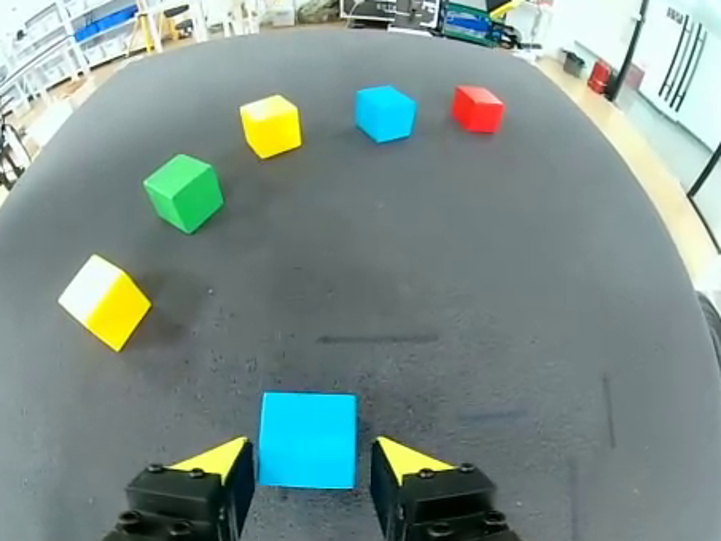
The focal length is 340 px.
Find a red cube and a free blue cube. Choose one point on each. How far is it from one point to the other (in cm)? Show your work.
Red cube: at (478, 110), depth ≈ 20.3 cm
Free blue cube: at (307, 428), depth ≈ 10.0 cm
Gap across the image ≈ 23.3 cm
Depth gap = 20.3 - 10.0 = 10.3 cm
Straight-line distance = √(gap across the image² + depth gap²) = √(23.3² + 10.3²) = 25.5 cm
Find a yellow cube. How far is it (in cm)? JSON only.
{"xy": [102, 299], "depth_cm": 12.4}
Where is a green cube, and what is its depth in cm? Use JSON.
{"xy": [183, 190], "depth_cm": 15.4}
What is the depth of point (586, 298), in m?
0.152
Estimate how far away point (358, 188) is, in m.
0.189
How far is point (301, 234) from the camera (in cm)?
17.3
